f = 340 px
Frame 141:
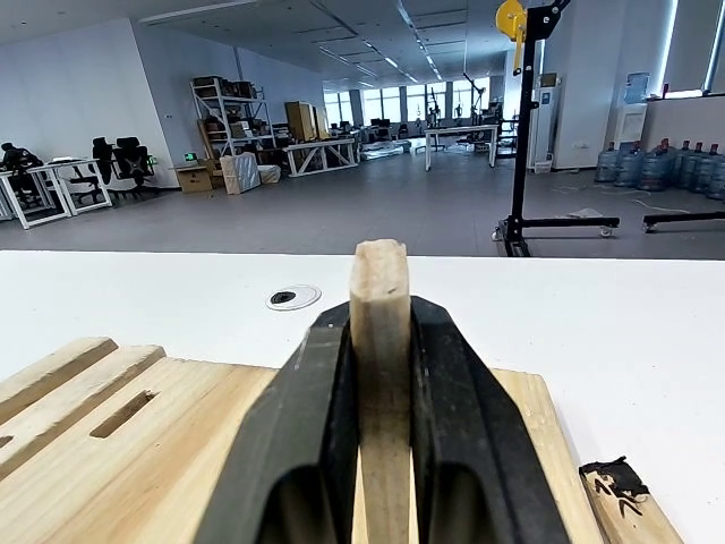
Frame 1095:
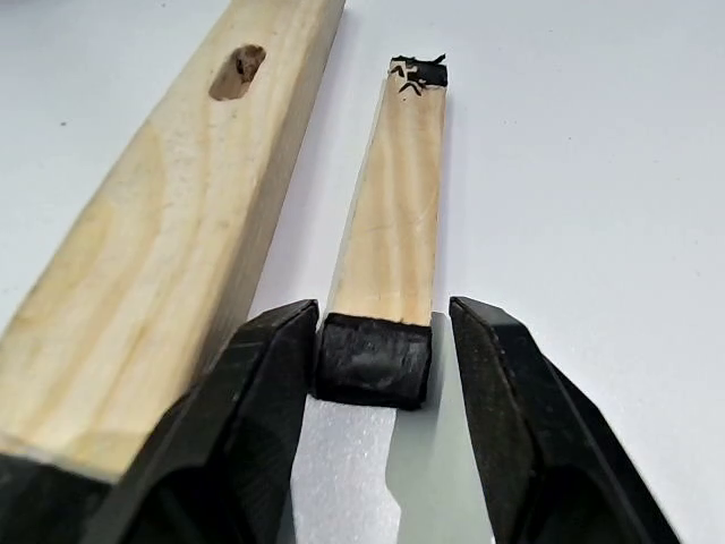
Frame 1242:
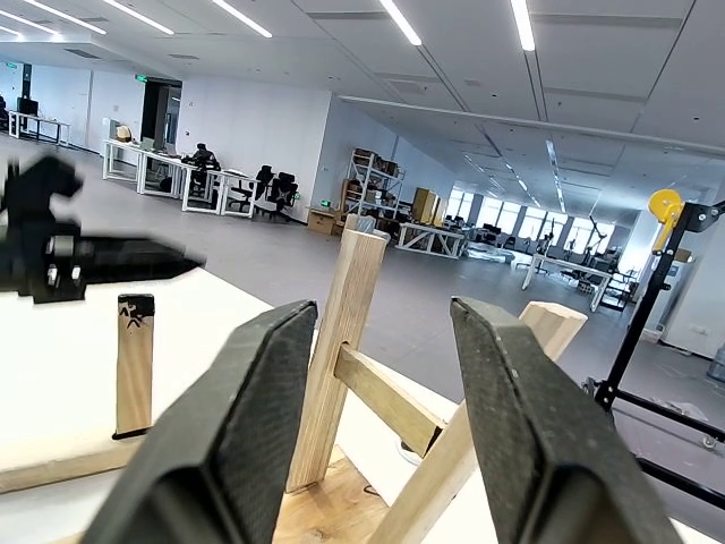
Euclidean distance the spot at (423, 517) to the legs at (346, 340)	13 cm
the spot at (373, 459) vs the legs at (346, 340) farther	the spot at (373, 459)
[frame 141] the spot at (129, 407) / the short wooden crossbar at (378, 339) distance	16 cm
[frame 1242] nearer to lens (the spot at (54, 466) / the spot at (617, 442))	the spot at (617, 442)
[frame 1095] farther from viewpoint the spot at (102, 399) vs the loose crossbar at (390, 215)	the loose crossbar at (390, 215)
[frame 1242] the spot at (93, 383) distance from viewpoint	38 cm
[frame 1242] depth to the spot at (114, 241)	25 cm
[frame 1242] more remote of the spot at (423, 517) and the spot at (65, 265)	the spot at (65, 265)
